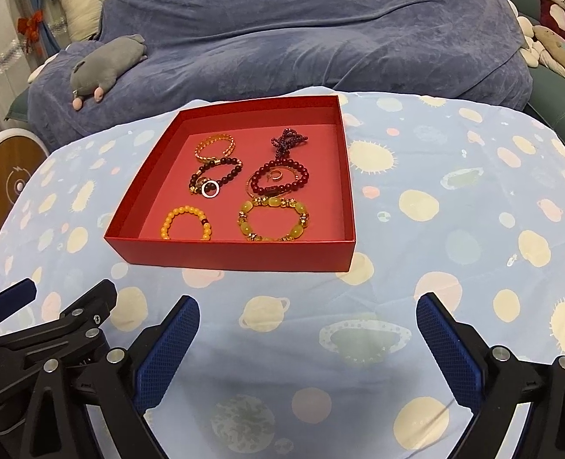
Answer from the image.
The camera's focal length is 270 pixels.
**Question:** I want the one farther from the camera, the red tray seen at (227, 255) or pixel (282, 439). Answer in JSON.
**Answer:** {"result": "red tray seen at (227, 255)"}

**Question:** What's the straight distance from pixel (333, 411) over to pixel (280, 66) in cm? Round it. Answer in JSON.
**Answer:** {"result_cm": 88}

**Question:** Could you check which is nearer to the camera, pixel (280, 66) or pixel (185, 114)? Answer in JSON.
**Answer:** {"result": "pixel (185, 114)"}

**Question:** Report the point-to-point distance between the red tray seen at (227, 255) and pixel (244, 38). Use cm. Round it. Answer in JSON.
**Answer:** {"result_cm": 103}

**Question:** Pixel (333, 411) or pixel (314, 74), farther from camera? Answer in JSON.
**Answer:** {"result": "pixel (314, 74)"}

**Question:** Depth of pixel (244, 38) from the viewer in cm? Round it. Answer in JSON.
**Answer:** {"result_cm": 88}

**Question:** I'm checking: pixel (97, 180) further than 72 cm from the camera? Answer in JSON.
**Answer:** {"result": false}

